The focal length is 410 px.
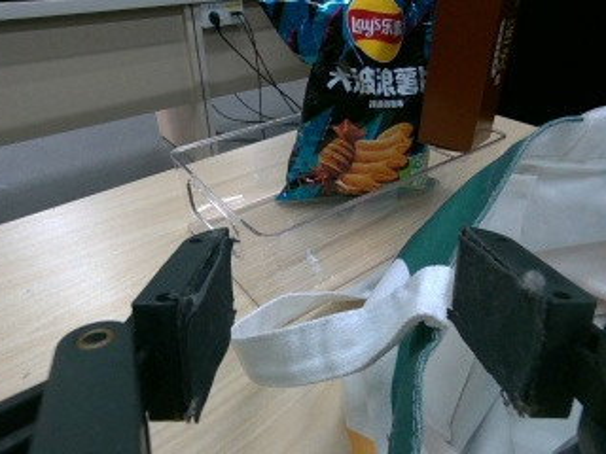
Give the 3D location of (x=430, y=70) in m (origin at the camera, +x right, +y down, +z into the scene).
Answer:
(0.104, -0.127, 0.331)

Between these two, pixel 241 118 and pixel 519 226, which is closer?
pixel 519 226

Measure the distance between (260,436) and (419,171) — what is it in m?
0.262

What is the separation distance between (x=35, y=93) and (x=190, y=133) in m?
0.627

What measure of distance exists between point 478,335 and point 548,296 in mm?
25

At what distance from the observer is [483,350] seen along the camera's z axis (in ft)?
0.290

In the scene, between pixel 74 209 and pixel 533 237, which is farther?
pixel 74 209

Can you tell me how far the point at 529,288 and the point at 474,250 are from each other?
0.81 inches

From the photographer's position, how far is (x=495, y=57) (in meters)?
0.308

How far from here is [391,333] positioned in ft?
0.391

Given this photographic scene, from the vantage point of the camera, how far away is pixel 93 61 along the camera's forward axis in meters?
1.319

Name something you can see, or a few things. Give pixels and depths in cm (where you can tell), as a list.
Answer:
- chip bag (366, 104): 33.5 cm
- tray (235, 201)

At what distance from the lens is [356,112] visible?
0.339 meters

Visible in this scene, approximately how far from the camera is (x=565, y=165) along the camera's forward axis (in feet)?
0.781

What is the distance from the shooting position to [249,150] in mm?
433

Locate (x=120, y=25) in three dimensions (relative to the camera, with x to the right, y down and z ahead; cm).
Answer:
(-58.3, -64.5, 132.1)

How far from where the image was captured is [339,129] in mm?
348

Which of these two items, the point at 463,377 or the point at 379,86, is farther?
the point at 379,86
